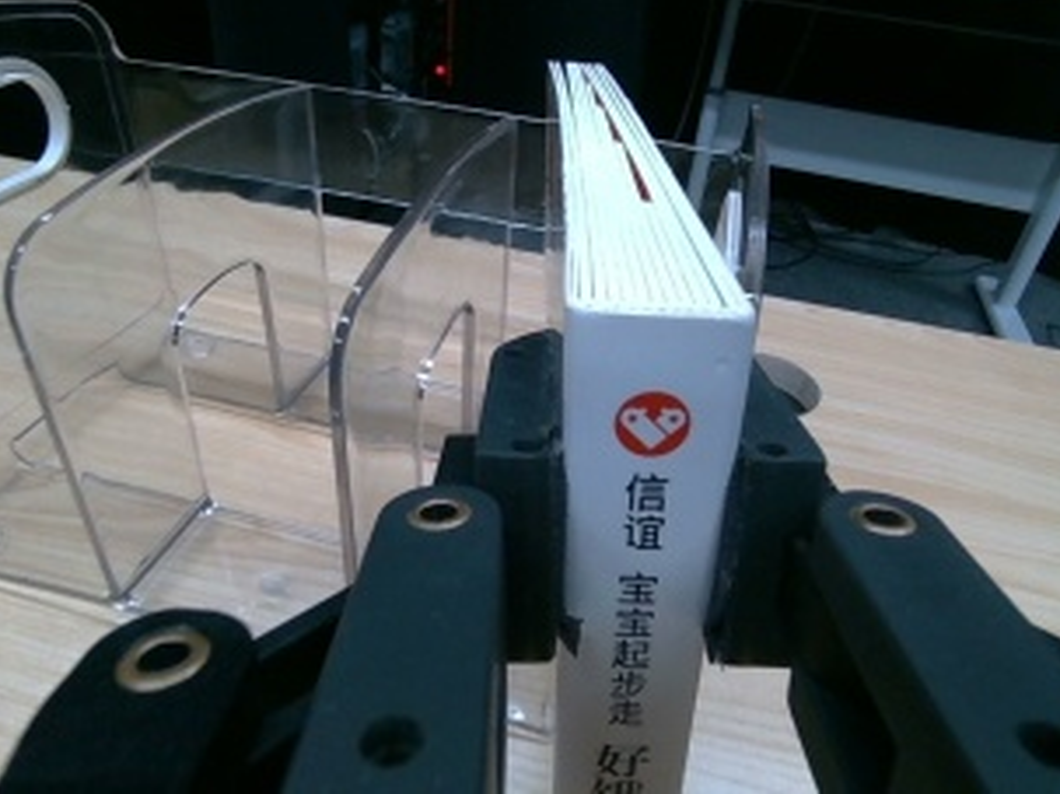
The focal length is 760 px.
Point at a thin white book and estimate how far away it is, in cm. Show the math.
Location: (652, 390)
Endpoints: (563, 428), (741, 427)
Size in the image = √((741 - 563)² + (428 - 427)²) = 178 px
Real size ≈ 1.7 cm
Distance = focal length × real size / size in the image = 760 × 1.7 / 178 = 7.3 cm
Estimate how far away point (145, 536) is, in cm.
23.6
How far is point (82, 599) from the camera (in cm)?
23.9
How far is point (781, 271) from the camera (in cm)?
179.3
